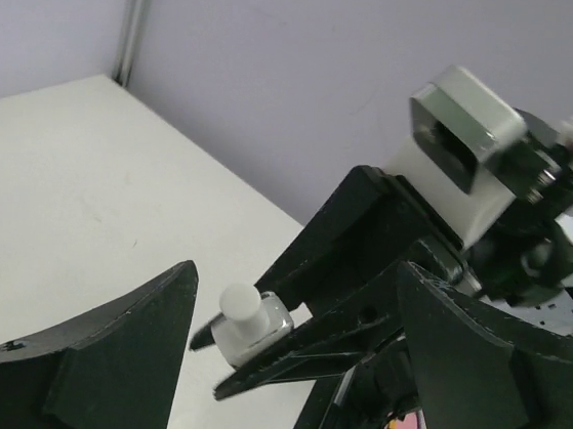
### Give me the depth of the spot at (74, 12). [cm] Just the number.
71.8

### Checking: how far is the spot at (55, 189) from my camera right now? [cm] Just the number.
62.1

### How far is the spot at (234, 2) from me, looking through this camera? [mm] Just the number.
731

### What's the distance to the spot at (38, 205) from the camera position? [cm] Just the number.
59.1

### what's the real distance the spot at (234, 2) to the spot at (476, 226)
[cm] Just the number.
69.6

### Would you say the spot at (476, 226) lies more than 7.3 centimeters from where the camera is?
yes

